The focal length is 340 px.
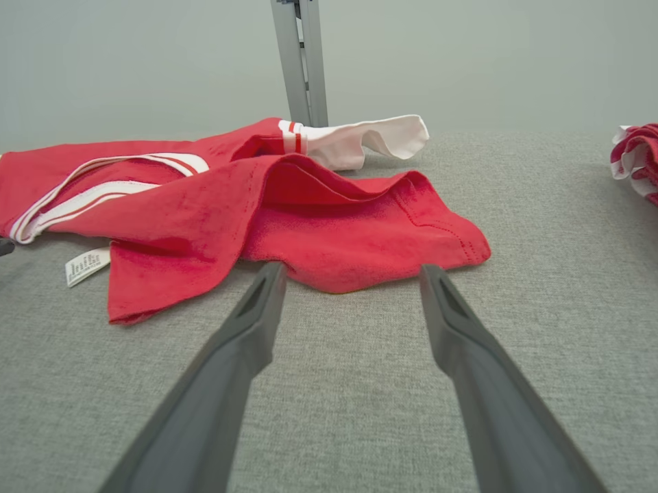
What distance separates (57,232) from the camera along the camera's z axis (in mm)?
256

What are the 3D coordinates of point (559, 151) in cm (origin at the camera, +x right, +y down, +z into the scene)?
(21.4, -8.8, 30.3)

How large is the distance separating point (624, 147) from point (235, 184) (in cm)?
27.6

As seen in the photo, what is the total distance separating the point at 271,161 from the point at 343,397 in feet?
0.400

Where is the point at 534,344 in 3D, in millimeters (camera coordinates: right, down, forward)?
(98, 47, 157)

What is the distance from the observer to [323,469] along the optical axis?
5.13 inches

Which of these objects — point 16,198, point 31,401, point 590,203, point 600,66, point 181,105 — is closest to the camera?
point 31,401

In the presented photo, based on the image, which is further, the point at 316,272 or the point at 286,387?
the point at 316,272

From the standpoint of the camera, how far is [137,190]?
9.71 inches

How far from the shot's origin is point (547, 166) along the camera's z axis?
0.921 ft

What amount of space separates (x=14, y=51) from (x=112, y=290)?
0.830 m

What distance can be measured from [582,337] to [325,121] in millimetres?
617

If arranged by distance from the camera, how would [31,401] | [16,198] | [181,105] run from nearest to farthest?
1. [31,401]
2. [16,198]
3. [181,105]

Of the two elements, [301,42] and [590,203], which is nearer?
[590,203]

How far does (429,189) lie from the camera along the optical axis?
23.1 centimetres

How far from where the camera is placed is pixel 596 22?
1.664 ft

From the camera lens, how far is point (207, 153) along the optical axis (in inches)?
10.06

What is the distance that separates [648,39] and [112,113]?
102.5cm

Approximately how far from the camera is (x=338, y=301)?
0.184 meters

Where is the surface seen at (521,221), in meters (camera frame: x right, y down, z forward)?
(0.130, -0.017, 0.224)

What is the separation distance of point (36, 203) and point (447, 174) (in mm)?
323

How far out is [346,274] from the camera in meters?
0.182

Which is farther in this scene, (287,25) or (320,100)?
(320,100)
